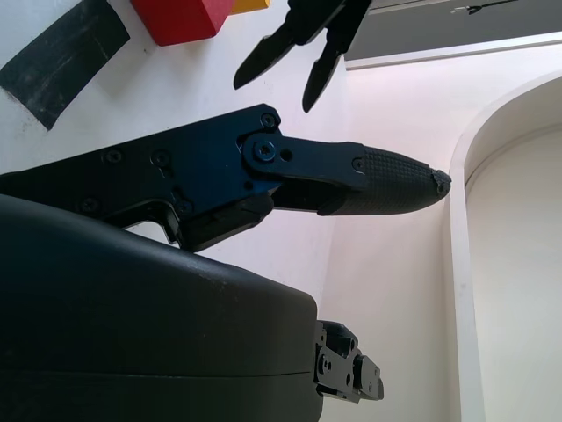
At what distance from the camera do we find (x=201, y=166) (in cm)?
8.2

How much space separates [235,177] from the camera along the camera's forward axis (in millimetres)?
85

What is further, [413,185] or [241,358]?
[413,185]

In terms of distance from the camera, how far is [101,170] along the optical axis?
7.4 centimetres

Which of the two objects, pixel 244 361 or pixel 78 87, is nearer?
pixel 244 361

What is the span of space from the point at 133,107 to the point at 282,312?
172mm

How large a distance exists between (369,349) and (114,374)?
58.2 cm

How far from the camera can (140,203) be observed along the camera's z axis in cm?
7.6

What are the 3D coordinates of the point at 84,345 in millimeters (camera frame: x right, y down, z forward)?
(-32, 21, 53)

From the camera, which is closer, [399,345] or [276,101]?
[276,101]

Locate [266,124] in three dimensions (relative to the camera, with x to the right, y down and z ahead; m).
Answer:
(-0.006, -0.023, 0.091)

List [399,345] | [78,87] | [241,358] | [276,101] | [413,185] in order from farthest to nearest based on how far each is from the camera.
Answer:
[399,345], [276,101], [78,87], [413,185], [241,358]

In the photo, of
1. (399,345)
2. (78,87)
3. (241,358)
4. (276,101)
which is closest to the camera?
(241,358)

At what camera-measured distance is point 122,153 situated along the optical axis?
76 mm

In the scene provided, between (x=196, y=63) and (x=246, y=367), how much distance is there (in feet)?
0.79

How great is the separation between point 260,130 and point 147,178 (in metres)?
0.03

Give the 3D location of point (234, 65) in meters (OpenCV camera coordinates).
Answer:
(-0.048, -0.132, 0.311)

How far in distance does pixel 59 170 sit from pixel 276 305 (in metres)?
0.06

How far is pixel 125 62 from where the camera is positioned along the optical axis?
19.5 centimetres

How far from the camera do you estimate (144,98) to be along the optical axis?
0.21 metres

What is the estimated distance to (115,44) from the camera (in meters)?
0.19

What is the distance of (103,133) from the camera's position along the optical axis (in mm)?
183
